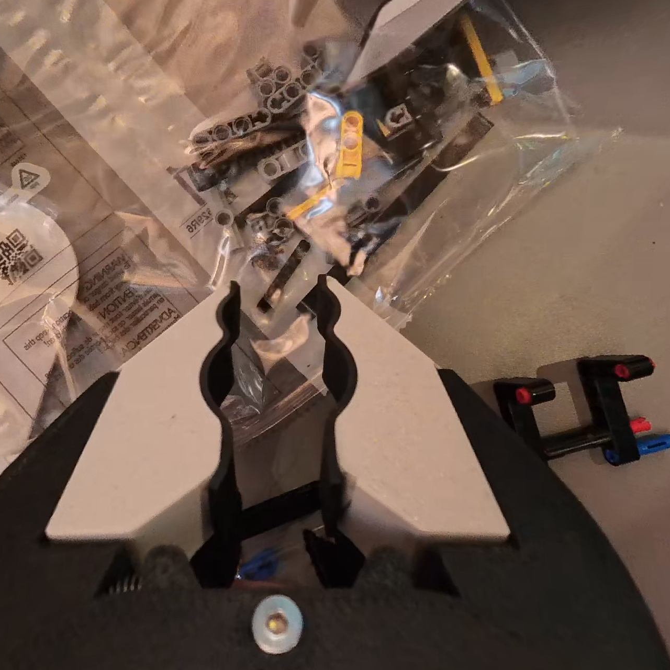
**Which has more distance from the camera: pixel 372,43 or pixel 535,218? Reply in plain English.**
Pixel 535,218 is farther.

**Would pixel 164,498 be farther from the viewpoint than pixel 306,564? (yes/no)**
No.

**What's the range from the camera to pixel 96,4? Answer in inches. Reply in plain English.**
Looks like 6.0 inches.

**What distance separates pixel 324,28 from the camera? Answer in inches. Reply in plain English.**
I'd say 6.6 inches.

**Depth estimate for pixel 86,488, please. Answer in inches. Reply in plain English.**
2.5 inches or so.

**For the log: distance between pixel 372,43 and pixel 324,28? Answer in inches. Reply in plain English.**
The distance is about 1.3 inches.

